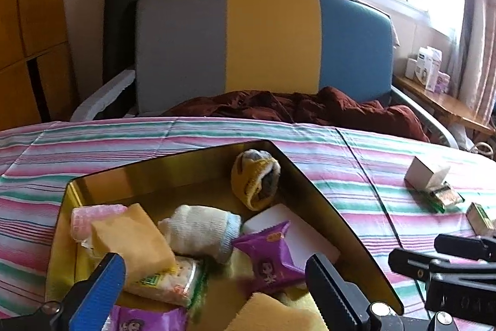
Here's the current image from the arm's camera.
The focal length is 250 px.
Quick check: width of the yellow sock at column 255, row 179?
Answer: 0.060 m
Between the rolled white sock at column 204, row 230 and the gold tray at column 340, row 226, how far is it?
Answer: 0.136 m
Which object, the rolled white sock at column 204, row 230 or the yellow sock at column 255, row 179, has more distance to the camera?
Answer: the yellow sock
